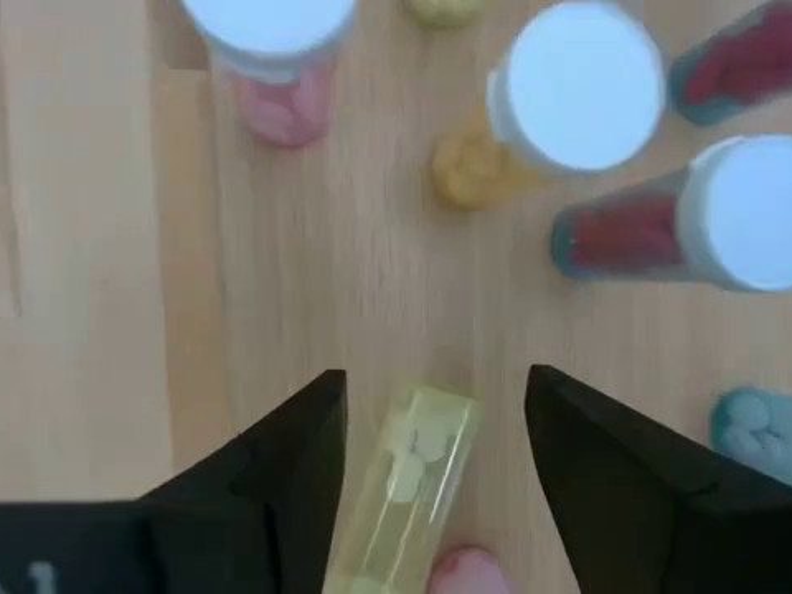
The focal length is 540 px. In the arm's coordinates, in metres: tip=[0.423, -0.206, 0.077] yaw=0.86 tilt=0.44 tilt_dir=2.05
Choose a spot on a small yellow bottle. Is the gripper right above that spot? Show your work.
Small yellow bottle: pixel (416, 471)
Spot straight below the gripper: (404, 376)
Error right in the image ≈ 0.003 m
Error up in the image ≈ -0.025 m
Image right, in the arm's axes = (cos(yaw), sin(yaw)) = (cos(0.86), sin(0.86)) = (0.652, 0.758)
Image up, in the arm's axes = (-sin(yaw), cos(yaw)) = (-0.758, 0.652)
Move = error right * image right + error up * image up = 0.003 * (0.652, 0.758) + (-0.025) * (-0.758, 0.652) = (0.021, -0.014) m
New position = tip + move = (0.423, -0.206) + (0.021, -0.014) = (0.444, -0.220) m
Distance to move = sqrt(0.021^2 + (-0.014)^2) = 0.025 m
Lined up (within 0.02 m)? 0.025 >= 0.02, so no
